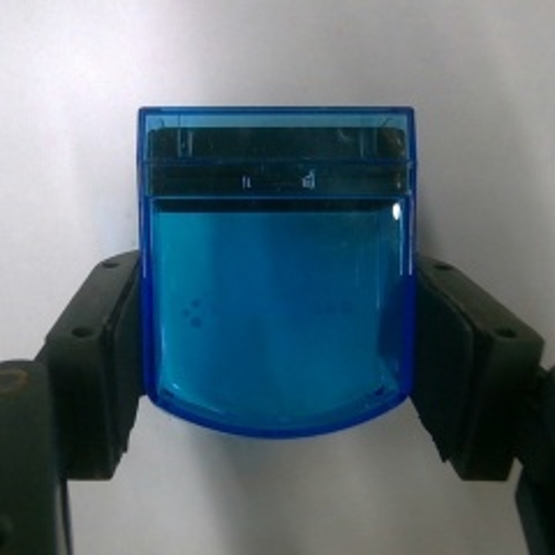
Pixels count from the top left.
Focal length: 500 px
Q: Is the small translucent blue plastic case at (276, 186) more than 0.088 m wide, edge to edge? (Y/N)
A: N.
